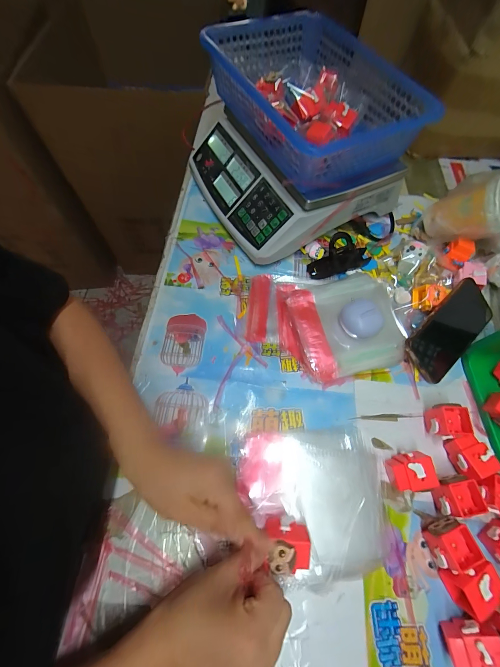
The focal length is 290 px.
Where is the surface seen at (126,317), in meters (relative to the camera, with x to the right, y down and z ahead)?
(-0.517, -0.069, 1.216)

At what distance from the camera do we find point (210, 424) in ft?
1.207

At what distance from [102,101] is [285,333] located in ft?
2.420

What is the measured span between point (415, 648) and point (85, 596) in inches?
13.23

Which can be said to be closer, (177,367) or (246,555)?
(246,555)

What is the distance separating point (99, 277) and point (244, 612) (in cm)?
132.8

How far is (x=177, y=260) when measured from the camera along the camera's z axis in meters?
0.471

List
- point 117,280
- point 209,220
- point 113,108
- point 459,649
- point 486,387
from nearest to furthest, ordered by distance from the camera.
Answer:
1. point 459,649
2. point 486,387
3. point 209,220
4. point 113,108
5. point 117,280

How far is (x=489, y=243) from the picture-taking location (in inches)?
18.32

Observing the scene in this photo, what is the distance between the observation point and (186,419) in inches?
14.50

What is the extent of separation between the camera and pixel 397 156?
0.404m

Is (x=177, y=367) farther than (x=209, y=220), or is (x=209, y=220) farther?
(x=209, y=220)

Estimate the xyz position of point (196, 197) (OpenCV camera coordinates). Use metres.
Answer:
(-0.098, -0.252, 0.525)

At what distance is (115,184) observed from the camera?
3.191 ft

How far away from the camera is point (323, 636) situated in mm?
292

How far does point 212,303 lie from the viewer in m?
0.438

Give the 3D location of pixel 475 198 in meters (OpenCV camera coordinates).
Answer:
(0.323, -0.193, 0.398)

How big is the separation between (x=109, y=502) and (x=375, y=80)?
662mm

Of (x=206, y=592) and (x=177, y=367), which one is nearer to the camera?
(x=206, y=592)

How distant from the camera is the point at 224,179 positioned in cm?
47.4

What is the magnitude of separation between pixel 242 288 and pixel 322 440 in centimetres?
24.6

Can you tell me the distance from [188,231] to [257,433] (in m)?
0.349

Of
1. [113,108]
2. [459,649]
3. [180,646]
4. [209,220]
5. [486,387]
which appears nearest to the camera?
[180,646]
